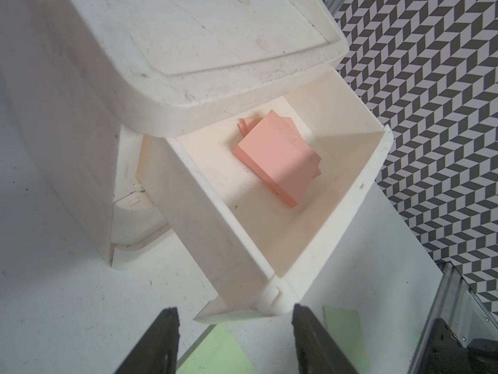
<question>What is the Euclidean distance from the gripper fingertips to the drawer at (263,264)? (in m) Number only.</question>
<answer>0.028</answer>
